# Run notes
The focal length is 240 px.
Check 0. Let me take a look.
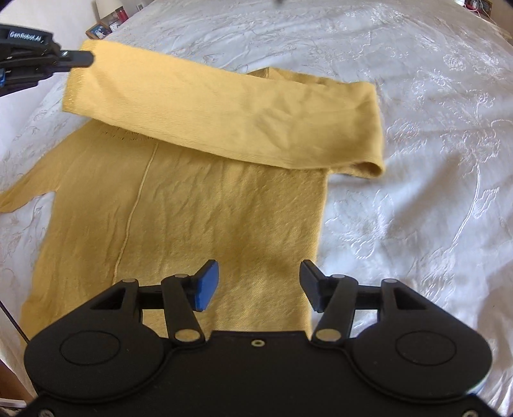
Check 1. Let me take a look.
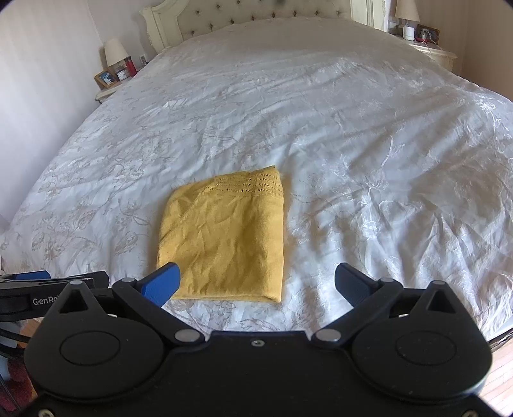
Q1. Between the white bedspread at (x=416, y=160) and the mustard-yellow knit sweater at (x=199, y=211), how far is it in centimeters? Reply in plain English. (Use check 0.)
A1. Approximately 21.3 cm.

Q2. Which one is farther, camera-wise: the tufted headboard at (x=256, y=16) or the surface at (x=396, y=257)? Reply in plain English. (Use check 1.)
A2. That would be the tufted headboard at (x=256, y=16).

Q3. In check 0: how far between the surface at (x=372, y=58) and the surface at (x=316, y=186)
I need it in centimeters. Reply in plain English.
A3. My estimate is 25.5 cm.

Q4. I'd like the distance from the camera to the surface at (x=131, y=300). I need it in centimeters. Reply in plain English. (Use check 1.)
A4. 7.0 cm.

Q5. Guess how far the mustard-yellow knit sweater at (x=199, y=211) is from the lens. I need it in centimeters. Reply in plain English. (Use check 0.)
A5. Estimated at 20.9 cm.

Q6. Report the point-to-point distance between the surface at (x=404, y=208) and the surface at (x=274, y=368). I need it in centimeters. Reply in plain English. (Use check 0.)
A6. Looks like 18.0 cm.

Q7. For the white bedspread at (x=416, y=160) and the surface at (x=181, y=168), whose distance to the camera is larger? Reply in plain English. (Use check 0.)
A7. The surface at (x=181, y=168) is deeper.

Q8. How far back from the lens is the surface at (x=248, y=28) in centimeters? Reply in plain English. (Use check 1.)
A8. 117.2 cm, roughly.

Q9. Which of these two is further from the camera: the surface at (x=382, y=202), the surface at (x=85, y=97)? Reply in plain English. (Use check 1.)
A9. The farther one is the surface at (x=85, y=97).

